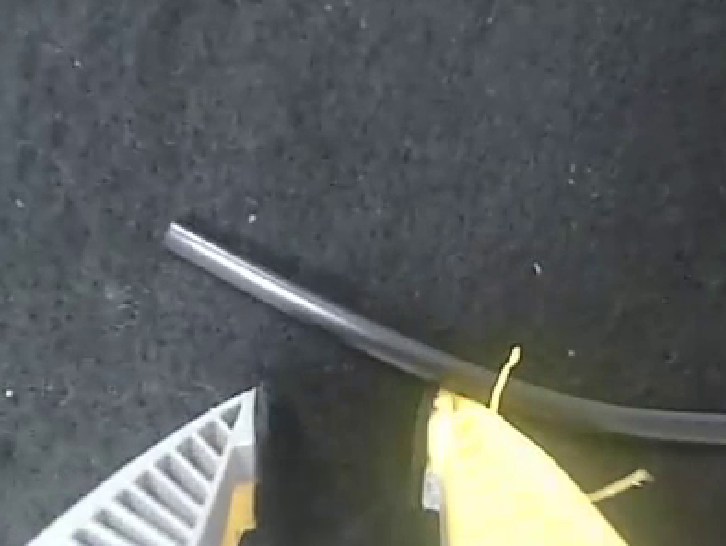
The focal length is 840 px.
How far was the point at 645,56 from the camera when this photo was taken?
0.115m

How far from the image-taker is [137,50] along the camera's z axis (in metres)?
0.114

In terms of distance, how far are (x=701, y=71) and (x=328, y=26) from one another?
50 millimetres

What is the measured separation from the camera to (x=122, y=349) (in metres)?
0.118

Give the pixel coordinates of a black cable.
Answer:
(386,347)

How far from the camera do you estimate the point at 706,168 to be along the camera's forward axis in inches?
4.60

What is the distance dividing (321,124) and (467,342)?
0.119ft

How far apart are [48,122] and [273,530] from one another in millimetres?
66

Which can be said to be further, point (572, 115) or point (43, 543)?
point (572, 115)

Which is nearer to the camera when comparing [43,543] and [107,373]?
[43,543]

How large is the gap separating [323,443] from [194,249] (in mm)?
33

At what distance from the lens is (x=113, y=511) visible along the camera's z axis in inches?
3.73

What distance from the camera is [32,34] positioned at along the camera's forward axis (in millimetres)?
114

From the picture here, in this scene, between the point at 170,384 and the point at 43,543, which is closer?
the point at 43,543

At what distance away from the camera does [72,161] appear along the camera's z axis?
4.54 inches

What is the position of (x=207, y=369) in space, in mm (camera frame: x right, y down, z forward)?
(-22, 14, 119)

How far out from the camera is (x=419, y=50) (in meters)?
0.114

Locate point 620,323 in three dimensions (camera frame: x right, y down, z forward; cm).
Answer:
(3.6, 0.7, 11.9)
